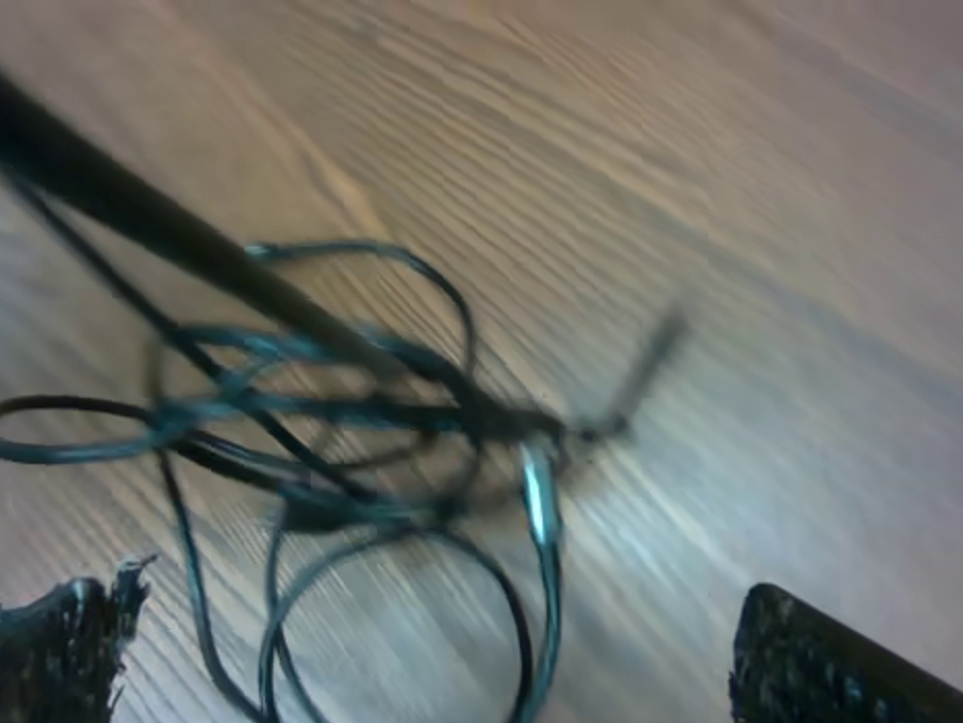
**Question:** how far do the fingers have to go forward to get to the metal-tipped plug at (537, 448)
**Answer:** 18.7cm.

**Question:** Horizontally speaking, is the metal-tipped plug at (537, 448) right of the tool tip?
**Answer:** Yes.

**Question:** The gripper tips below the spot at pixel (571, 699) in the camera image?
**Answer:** No.

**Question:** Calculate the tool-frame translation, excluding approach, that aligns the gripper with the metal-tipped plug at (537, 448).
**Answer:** 4.3cm right, 8.6cm down.

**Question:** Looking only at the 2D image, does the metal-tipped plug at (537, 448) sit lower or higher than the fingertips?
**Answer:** Higher.

